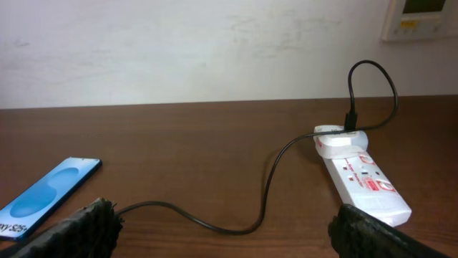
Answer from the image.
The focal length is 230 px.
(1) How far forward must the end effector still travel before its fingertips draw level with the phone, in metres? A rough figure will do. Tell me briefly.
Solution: About 0.17 meters, forward only.
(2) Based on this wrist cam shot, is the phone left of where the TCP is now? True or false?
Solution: True
